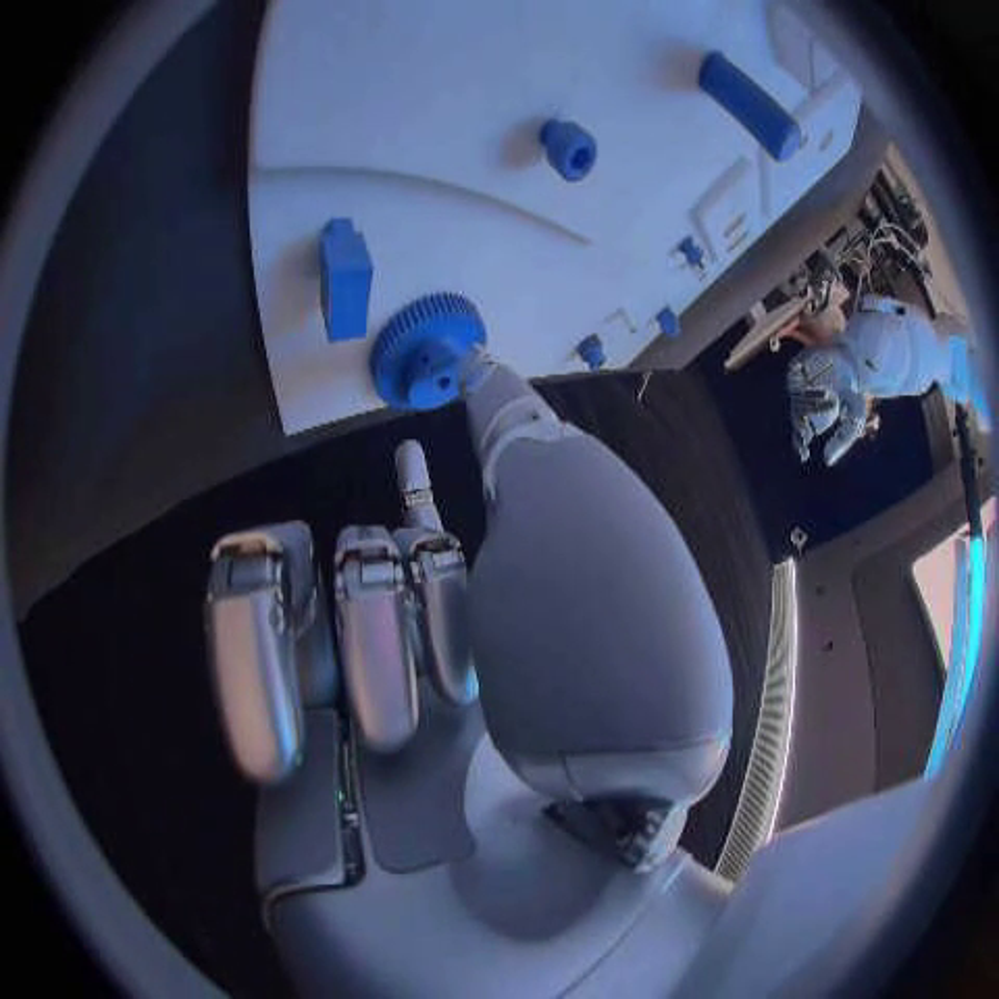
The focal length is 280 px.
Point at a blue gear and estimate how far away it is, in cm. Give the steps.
Pixel: (425, 346)
Edge pixels: (393, 407), (455, 294)
Size in the image = √((455 − 393)² + (407 − 294)²) = 129 px
Real size ≈ 5.3 cm
Distance from the camera = focal length × real size ÷ size in the image = 280 × 5.3 ÷ 129 = 11.5 cm
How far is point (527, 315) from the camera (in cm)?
15.7
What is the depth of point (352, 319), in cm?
6.8
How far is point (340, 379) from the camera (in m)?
0.120
